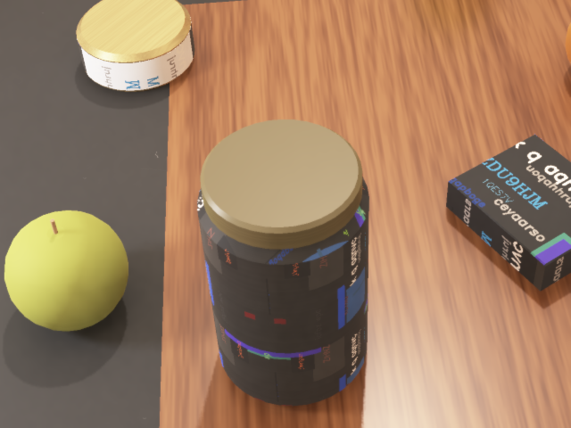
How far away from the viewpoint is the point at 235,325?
21.94 inches

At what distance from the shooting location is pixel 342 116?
0.77m

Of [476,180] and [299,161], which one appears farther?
[476,180]

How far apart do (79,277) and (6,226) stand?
0.13 meters

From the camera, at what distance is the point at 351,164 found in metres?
0.52

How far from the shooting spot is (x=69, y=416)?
1.979 ft

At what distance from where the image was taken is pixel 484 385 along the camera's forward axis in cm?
60.4

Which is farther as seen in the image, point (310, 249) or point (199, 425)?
point (199, 425)

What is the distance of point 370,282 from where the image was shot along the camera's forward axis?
65.9cm

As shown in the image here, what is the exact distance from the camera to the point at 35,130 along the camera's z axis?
77.1cm

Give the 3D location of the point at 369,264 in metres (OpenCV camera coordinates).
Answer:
(0.052, 0.031, 0.669)

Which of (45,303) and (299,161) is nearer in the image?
(299,161)

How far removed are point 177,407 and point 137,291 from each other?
91 mm

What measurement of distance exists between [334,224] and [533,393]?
176 mm

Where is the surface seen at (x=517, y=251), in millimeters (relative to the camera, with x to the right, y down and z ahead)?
(140, 22, 649)

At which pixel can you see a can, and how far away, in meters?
(136, 43), 0.778 meters

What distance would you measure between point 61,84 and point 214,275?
0.32 m

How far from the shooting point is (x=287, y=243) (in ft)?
1.65

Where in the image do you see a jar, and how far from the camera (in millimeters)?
(286, 259), 507 millimeters
